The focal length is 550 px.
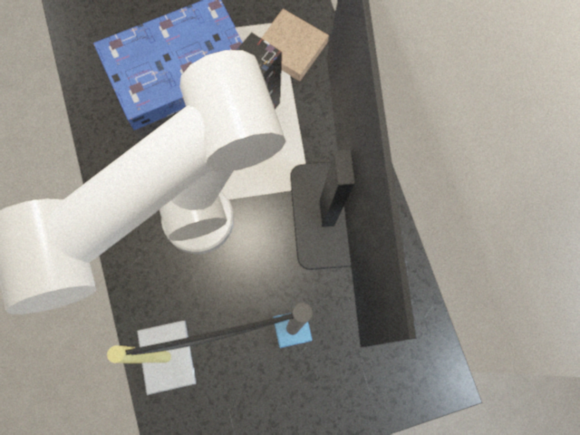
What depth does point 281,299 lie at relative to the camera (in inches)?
41.69

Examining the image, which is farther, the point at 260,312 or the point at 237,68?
the point at 260,312

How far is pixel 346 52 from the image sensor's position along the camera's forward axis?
82.0cm

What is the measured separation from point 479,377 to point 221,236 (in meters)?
1.305

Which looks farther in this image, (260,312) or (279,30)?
(279,30)

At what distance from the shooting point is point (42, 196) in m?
2.047

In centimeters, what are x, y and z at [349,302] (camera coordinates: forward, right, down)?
(106.2, 11.6, 16.5)

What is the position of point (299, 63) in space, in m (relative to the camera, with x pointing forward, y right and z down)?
(1.157, 0.020, -0.326)

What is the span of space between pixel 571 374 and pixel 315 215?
0.584m

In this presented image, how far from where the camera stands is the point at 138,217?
675 mm

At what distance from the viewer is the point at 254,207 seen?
1105 mm

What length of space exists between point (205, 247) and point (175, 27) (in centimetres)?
47.5

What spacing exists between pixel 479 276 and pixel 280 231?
56.0cm

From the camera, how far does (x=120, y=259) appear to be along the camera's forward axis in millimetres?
1068

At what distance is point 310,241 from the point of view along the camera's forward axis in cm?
107.9

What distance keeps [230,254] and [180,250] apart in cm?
9.9

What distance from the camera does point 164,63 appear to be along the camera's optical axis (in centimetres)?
112.3

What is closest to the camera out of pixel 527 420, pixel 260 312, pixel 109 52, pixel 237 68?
pixel 237 68

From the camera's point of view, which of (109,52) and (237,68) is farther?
(109,52)

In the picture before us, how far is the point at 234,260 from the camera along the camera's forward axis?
107.6cm

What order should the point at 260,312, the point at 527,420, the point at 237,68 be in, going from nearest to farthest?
the point at 237,68, the point at 260,312, the point at 527,420

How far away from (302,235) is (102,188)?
1.637 feet

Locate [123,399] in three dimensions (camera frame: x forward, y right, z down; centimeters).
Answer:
(187.2, -57.1, 62.4)
